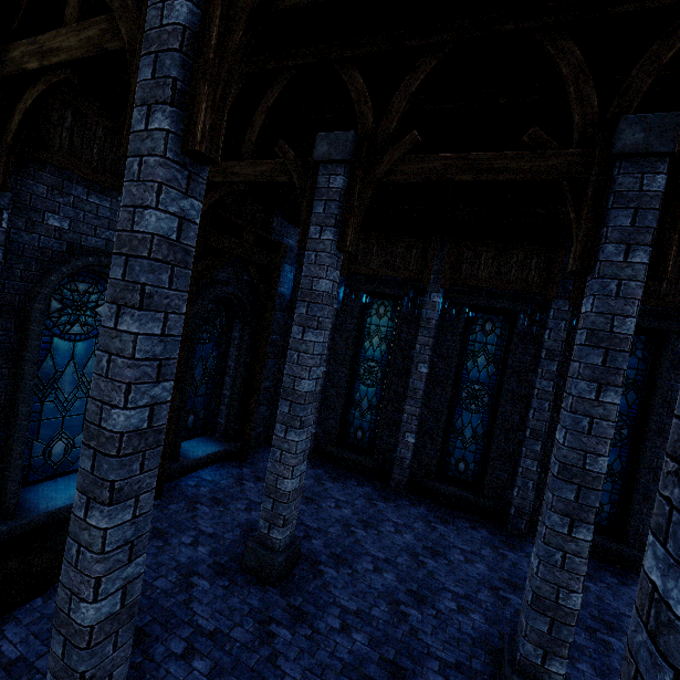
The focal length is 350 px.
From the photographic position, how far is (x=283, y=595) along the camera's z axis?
5.59 meters

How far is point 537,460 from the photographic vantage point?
847 centimetres

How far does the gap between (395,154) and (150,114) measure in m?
3.59

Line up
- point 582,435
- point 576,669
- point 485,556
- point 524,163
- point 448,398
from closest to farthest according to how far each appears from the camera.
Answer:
point 582,435 → point 524,163 → point 576,669 → point 485,556 → point 448,398

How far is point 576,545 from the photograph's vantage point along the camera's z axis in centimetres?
417

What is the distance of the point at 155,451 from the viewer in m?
3.20

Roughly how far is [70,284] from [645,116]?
8.45m

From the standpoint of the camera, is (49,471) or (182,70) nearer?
(182,70)

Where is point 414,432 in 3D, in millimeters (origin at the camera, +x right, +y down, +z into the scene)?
(2028, 2532, 9681)

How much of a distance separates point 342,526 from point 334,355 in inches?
191

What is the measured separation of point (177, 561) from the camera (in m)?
5.92

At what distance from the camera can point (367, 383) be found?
10.8 metres

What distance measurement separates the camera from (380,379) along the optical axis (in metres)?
10.6

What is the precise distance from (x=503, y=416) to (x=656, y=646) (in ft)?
26.1

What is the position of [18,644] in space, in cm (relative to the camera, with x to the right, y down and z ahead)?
(-377, 356, 420)

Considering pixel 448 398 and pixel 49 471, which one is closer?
pixel 49 471

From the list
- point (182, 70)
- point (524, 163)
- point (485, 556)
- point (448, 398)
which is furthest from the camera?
point (448, 398)

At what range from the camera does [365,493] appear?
946 cm

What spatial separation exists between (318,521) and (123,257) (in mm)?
6875

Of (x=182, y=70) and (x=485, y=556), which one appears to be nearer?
(x=182, y=70)

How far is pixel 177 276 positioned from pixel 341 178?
3.44 meters

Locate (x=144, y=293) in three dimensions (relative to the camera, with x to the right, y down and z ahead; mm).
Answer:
(-1576, -375, 2853)

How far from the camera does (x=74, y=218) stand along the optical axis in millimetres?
5559
